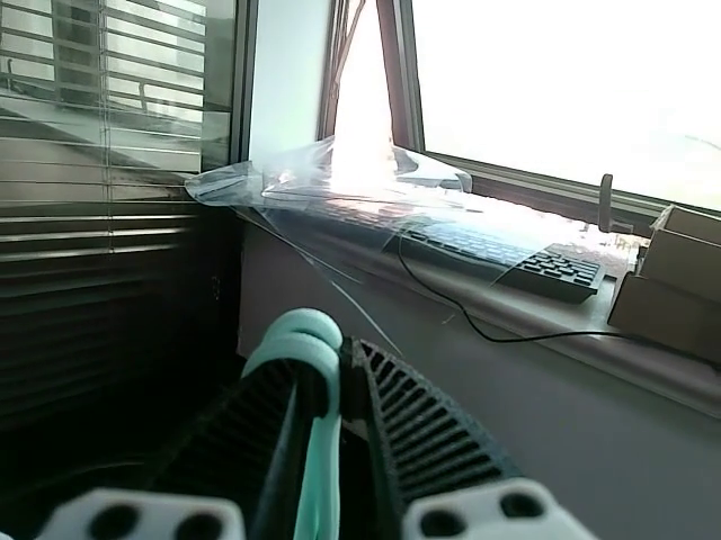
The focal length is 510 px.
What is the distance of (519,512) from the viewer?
7.7 centimetres

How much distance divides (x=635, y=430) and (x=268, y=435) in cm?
44.5

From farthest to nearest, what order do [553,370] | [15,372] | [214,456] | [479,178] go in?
[479,178], [15,372], [553,370], [214,456]

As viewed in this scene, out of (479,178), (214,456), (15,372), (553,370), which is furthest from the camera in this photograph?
(479,178)

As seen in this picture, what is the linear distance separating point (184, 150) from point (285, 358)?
0.657m

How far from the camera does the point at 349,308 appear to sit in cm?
65.4

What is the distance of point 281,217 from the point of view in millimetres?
614

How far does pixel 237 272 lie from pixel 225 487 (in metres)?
0.751

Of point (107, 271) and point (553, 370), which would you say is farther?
point (107, 271)

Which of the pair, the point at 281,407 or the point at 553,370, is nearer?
the point at 281,407

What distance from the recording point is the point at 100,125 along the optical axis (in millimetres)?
618

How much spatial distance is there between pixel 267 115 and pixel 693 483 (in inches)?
26.06

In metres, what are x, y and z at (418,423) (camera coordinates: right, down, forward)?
(0.009, 0.030, 0.100)

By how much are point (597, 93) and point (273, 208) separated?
0.514 m

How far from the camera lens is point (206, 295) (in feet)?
2.639

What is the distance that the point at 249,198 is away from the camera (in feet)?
2.027

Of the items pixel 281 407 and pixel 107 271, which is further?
pixel 107 271

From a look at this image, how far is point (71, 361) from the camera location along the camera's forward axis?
26.81 inches

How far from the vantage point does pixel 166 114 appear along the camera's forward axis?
0.669 meters

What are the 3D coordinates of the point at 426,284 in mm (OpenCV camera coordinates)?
(55, 14, 526)

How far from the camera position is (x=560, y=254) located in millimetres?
557

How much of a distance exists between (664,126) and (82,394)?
0.895 metres

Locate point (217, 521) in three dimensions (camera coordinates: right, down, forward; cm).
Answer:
(-2.2, 3.6, 7.2)
